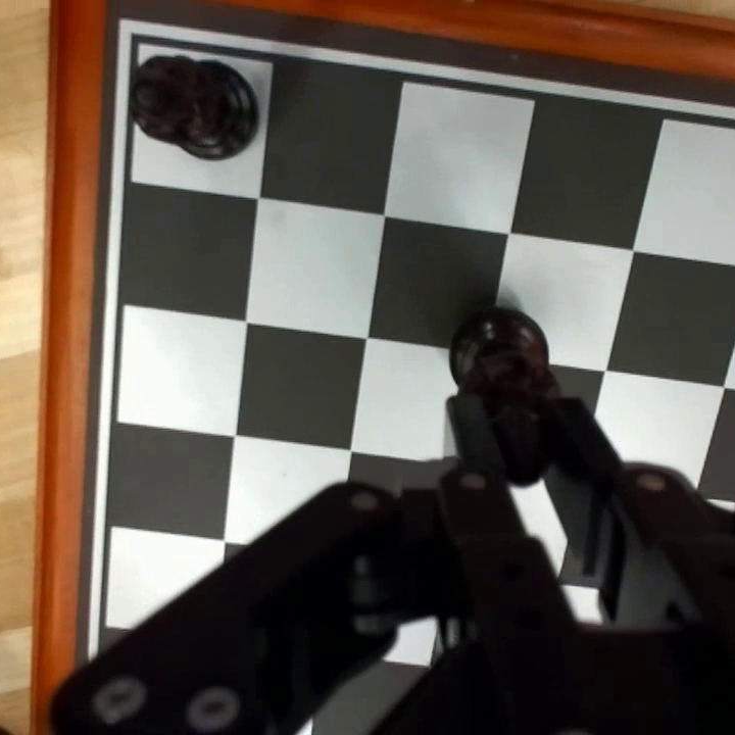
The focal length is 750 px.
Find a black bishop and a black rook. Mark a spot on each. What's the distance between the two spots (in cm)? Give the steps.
Black bishop: pixel (499, 353), depth ~ 19.4 cm
Black rook: pixel (196, 108), depth ~ 18.0 cm
Gap in the image plane ~ 9.5 cm
Depth gap = 19.4 - 18.0 = 1.4 cm
Straight-line distance = sqrt(gap in the image plane**2 + depth gap**2) = sqrt(9.5**2 + 1.4**2) = 9.6 cm
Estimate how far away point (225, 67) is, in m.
0.216
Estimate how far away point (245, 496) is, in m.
0.261
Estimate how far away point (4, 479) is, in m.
0.280
